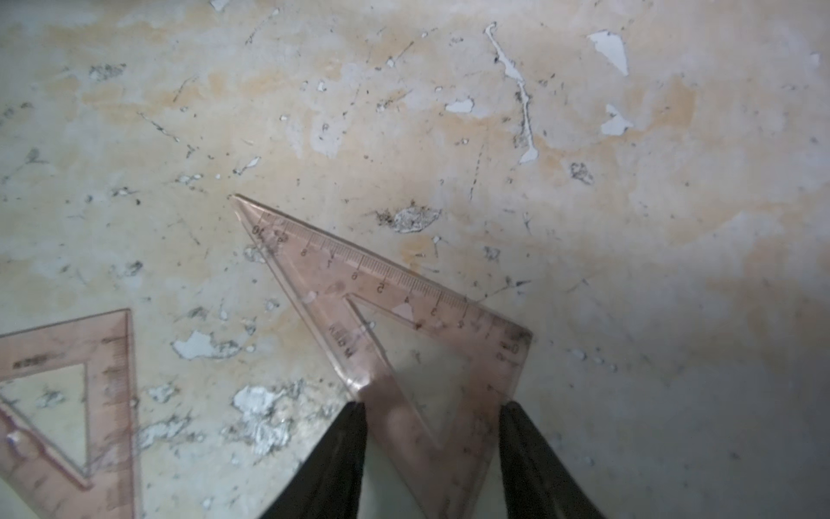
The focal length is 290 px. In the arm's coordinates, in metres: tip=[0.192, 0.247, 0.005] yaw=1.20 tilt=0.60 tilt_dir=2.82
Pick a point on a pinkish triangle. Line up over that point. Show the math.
Pinkish triangle: pixel (107, 359)
Where the gripper would land: (429, 418)
Offset right in the picture ≈ -0.113 m
Offset up in the picture ≈ 0.016 m
Picture right, in the arm's axes = (cos(yaw), sin(yaw)) = (cos(1.20), sin(1.20)) = (0.362, 0.932)
Picture up, in the arm's axes = (-sin(yaw), cos(yaw)) = (-0.932, 0.362)
Move = offset right * picture right + offset up * picture up = -0.113 * (0.362, 0.932) + 0.016 * (-0.932, 0.362) = (-0.056, -0.100) m
Goal = tip + move = (0.192, 0.247) + (-0.056, -0.100) = (0.136, 0.147) m
Length of the move = sqrt((-0.056)^2 + (-0.100)^2) = 0.115 m
Lined up before moving (within 0.02 m)? 0.115 >= 0.02, so no
